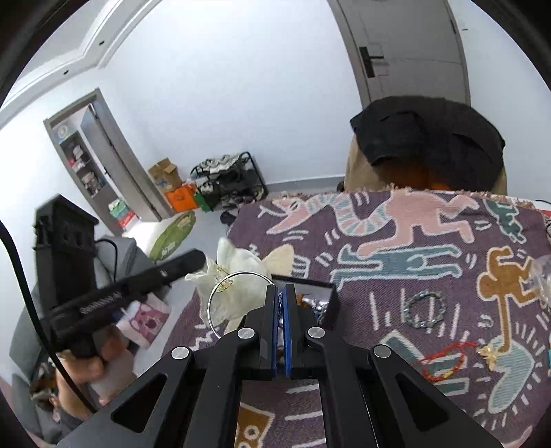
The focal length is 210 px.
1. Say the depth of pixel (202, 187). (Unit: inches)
Approximately 79.5 in
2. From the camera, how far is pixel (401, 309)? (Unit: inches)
Approximately 9.7 in
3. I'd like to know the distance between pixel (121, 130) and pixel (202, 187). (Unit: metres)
Approximately 1.469 m
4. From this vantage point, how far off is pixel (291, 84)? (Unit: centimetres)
Approximately 125.1 cm
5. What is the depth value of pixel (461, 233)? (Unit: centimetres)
Approximately 27.8 cm
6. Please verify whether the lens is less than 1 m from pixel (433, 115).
Yep
